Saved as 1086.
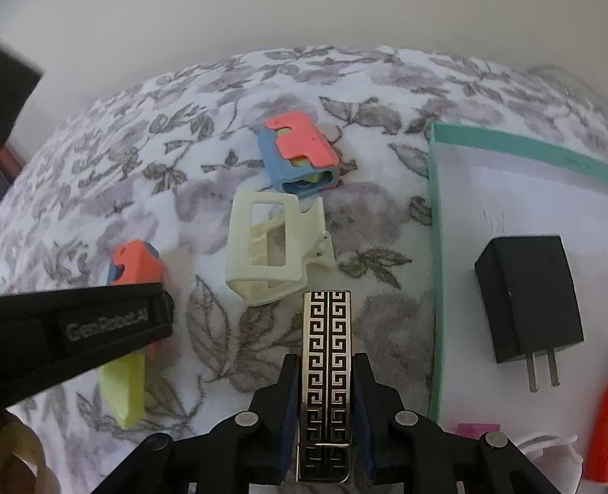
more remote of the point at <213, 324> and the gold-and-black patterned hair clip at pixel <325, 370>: The point at <213, 324>.
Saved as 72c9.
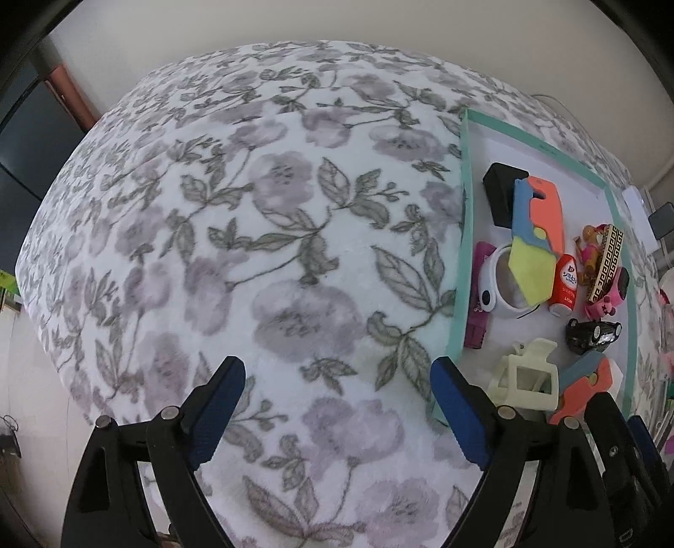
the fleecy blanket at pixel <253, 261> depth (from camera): 189 millimetres.
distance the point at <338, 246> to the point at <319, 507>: 192 millimetres.
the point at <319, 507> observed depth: 133 millimetres.
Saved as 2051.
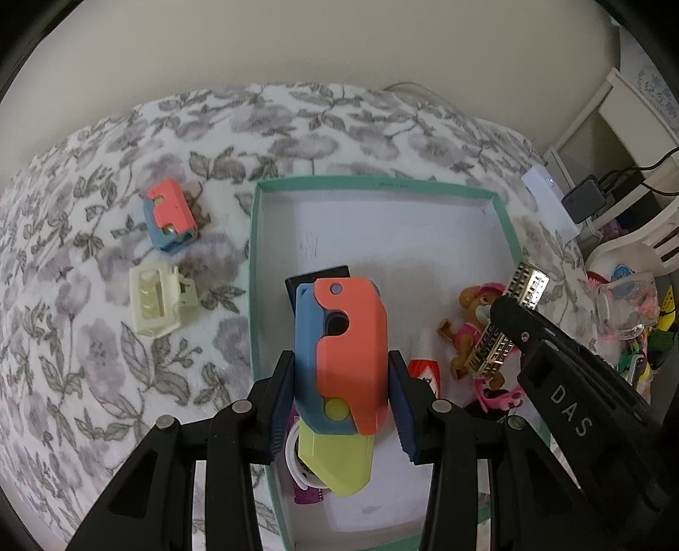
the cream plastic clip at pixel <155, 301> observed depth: 151 millimetres.
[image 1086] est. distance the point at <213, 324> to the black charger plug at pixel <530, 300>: 148 millimetres.
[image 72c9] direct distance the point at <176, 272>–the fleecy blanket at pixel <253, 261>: 73 millimetres.
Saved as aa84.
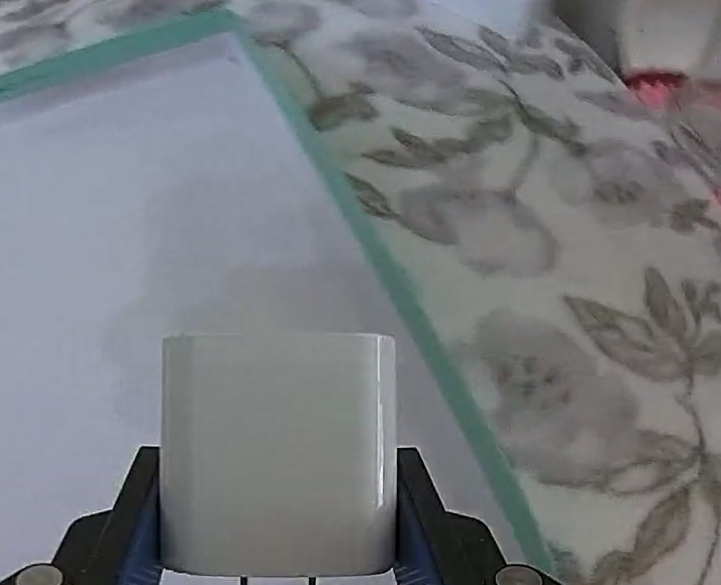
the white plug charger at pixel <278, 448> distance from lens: 98 millimetres.
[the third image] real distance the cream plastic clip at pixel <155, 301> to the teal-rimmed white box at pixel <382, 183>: 199 millimetres.
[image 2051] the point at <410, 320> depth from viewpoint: 191 millimetres.
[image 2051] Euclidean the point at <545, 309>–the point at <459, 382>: 146 millimetres.
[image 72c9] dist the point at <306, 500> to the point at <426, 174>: 278 millimetres.
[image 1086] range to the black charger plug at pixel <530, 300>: 91 millimetres.
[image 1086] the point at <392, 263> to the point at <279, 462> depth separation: 87 millimetres.
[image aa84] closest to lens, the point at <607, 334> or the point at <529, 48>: The point at <607, 334>.
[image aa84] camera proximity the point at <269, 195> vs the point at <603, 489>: The point at <603, 489>.
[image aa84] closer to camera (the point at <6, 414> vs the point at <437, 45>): The point at <6, 414>.
